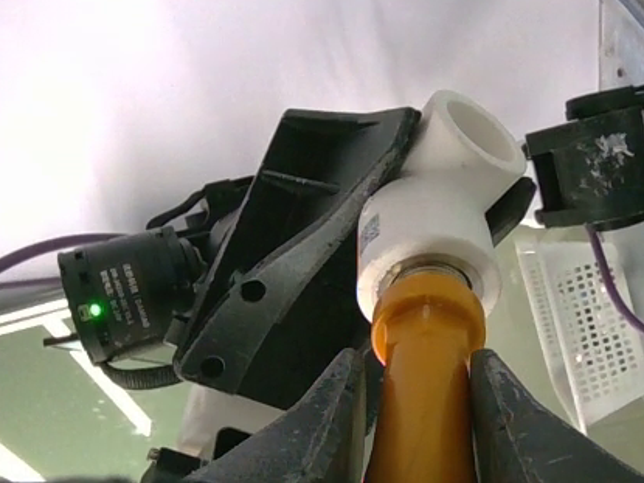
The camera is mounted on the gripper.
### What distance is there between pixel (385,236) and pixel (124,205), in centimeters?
roughly 72.2 centimeters

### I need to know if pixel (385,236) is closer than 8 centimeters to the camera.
no

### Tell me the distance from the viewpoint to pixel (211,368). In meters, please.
It's 0.236 meters away.

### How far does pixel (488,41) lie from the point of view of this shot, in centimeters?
Roughly 71.6 centimeters.

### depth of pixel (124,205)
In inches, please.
Maybe 33.2 inches.

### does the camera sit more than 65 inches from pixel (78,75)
no

